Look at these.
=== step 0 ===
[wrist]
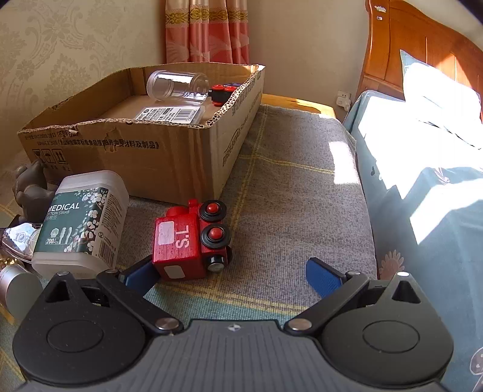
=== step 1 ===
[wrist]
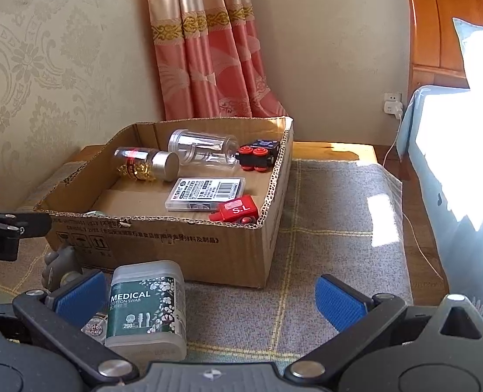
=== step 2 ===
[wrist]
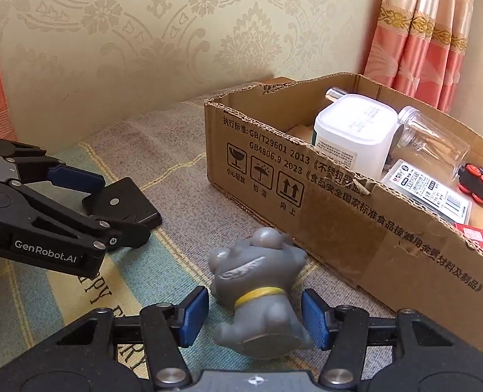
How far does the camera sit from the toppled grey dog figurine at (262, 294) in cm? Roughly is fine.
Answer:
12 cm
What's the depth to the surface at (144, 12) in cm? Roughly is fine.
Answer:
29 cm
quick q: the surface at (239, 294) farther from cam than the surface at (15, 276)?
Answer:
nope
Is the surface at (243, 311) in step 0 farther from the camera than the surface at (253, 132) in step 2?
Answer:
nope
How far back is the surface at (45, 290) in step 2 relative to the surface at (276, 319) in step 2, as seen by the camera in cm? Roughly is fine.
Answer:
5 cm
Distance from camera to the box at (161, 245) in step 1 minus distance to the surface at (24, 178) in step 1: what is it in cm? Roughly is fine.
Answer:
-20 cm
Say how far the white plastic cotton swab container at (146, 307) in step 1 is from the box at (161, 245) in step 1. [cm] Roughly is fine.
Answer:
6 cm
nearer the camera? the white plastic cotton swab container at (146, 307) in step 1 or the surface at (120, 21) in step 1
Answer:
the white plastic cotton swab container at (146, 307) in step 1
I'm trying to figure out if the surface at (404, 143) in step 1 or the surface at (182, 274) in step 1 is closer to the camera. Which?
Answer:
the surface at (182, 274) in step 1
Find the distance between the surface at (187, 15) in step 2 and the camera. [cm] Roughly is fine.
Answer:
33 cm
